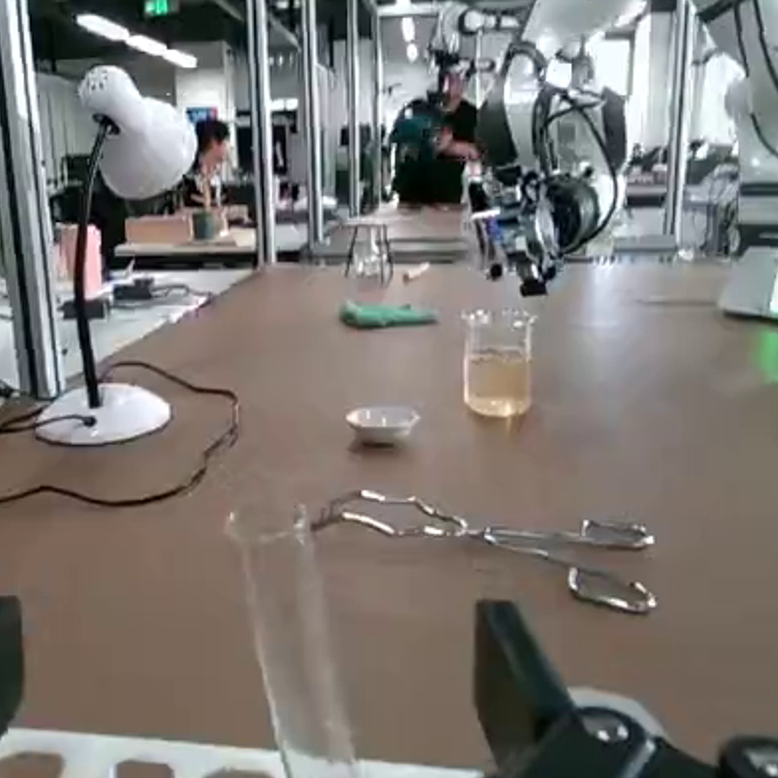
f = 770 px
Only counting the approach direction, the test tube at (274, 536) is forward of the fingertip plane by 1.0 inches.
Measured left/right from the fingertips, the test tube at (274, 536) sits 0.1 inches right.
